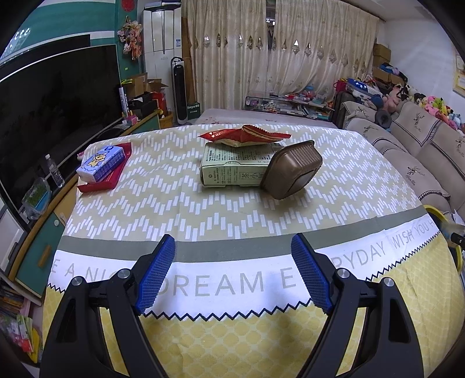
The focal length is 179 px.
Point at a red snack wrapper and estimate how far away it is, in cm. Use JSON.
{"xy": [244, 135], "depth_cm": 20.0}
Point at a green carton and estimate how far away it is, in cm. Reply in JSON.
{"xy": [229, 170], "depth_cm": 19.7}
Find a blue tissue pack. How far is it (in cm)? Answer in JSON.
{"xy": [100, 163], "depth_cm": 21.0}
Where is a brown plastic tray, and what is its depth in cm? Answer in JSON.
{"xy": [293, 173], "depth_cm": 16.2}
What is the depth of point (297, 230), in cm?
17.0
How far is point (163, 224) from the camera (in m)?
0.17
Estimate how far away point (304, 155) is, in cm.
16.8
